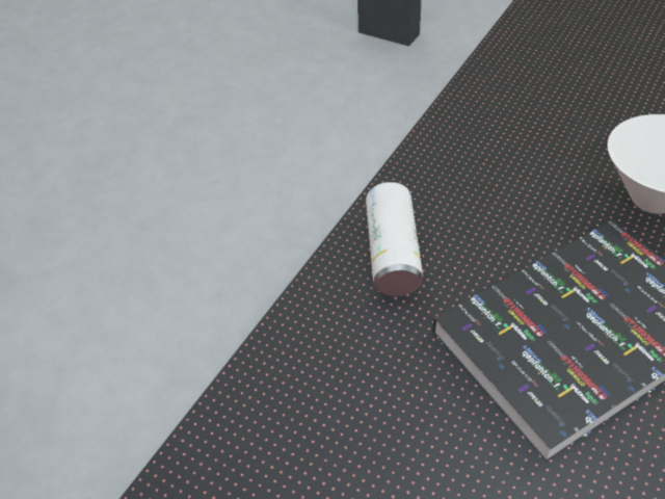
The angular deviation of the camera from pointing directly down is 42 deg.
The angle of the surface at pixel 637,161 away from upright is 31 deg.
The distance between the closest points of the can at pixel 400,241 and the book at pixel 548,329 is 4.5 centimeters.
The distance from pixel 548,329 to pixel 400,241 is 17.5 centimeters.
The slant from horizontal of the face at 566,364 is 0 deg.
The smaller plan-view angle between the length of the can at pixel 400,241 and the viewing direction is 1 deg.
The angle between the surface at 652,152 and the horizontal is 59 deg.
